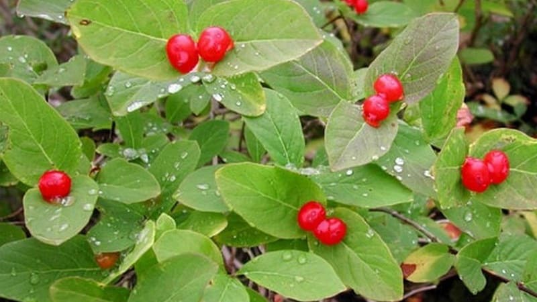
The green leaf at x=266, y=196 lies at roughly 237 millimeters from the camera.
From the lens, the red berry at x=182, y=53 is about 240 millimeters away.
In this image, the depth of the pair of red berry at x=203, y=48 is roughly 241 millimeters.
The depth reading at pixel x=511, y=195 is 248 millimeters.
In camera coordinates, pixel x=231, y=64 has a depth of 242 millimeters.
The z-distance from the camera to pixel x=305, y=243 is 250 millimeters.
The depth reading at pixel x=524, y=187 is 247 millimeters.
